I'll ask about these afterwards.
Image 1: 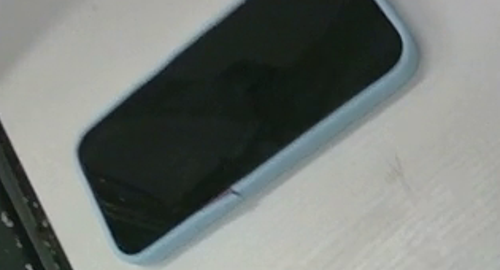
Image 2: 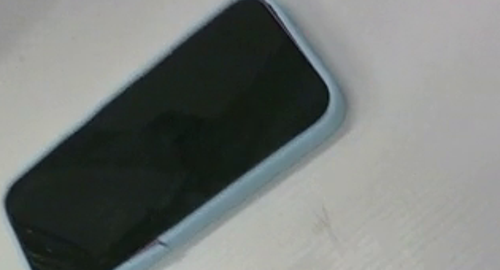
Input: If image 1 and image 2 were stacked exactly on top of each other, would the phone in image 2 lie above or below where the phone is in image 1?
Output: below
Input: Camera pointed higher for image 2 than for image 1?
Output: yes
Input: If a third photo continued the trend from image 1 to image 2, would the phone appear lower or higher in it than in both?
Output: lower
